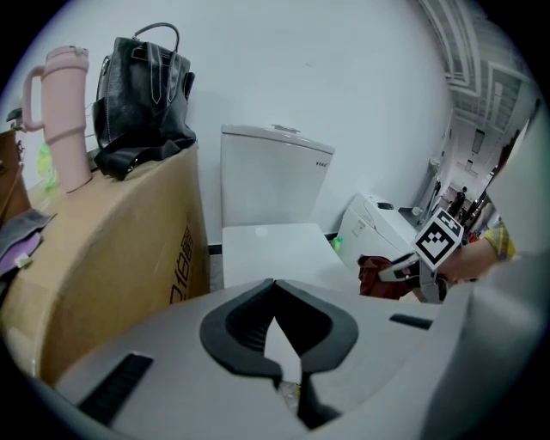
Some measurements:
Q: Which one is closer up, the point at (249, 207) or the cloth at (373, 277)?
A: The cloth at (373, 277) is closest.
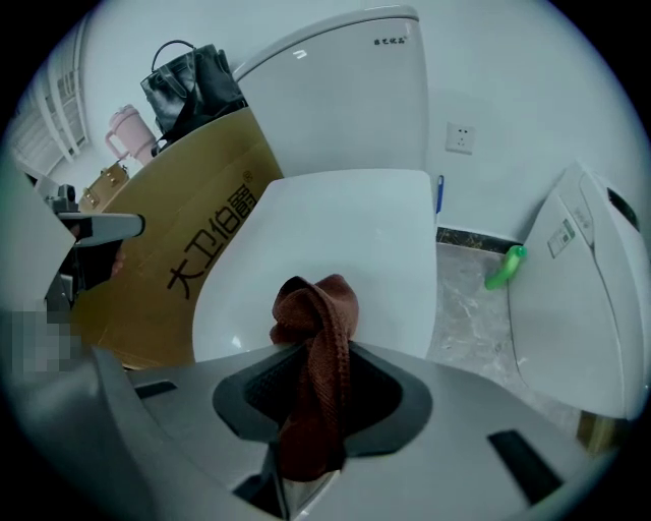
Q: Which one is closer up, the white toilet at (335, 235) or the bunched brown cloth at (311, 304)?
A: The bunched brown cloth is closest.
